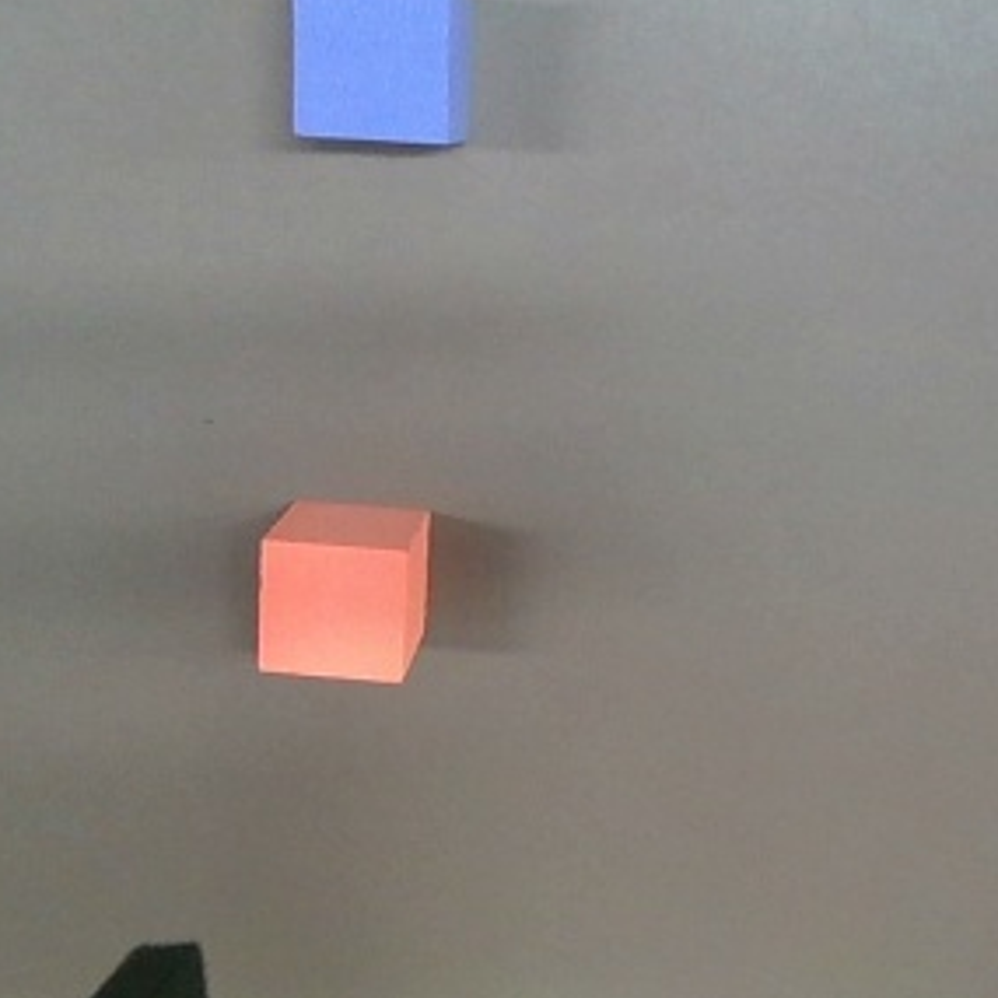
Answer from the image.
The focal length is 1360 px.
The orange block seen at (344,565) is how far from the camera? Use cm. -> 56.9 cm.
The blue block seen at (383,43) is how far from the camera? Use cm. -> 51.2 cm.
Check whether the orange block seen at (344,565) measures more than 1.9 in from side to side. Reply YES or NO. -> YES.
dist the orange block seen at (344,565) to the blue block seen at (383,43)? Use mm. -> Somewhere around 212 mm.
